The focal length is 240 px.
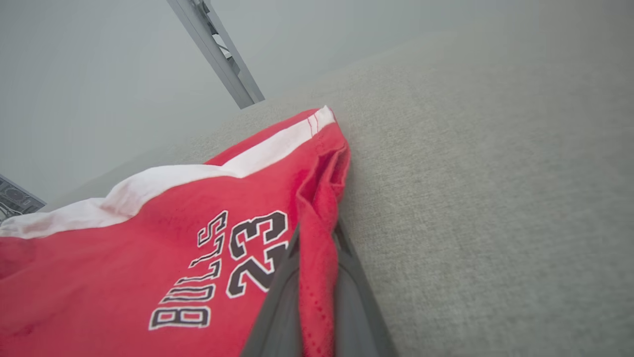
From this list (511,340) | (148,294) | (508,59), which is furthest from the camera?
(508,59)

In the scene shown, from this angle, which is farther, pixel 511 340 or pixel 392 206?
pixel 392 206

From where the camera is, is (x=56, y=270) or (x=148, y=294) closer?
(x=148, y=294)

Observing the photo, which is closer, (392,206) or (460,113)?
(392,206)

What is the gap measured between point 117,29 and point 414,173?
707 mm

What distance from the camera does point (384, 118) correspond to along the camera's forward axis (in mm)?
176

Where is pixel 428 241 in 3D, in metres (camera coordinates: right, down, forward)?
(0.048, 0.019, 0.104)

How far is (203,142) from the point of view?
28.1 centimetres

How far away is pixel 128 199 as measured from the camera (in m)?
0.17

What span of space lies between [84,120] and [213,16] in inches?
19.51

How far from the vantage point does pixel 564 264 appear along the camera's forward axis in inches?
3.19

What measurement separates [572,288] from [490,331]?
0.101 feet

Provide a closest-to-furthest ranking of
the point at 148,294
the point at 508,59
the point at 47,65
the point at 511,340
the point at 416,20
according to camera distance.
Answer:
the point at 511,340 < the point at 148,294 < the point at 508,59 < the point at 416,20 < the point at 47,65

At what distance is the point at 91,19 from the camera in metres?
0.49

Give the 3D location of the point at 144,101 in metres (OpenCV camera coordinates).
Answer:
(-0.446, -0.250, 0.628)

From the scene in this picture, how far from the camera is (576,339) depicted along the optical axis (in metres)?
0.07

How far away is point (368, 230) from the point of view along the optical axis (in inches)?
4.66

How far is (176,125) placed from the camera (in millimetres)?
675

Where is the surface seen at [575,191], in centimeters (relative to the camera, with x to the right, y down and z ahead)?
(10.5, -0.3, 9.4)

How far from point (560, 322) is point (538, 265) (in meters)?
0.02

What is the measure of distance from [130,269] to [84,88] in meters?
0.75

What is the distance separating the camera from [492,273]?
0.289ft

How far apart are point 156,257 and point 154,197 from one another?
0.140ft
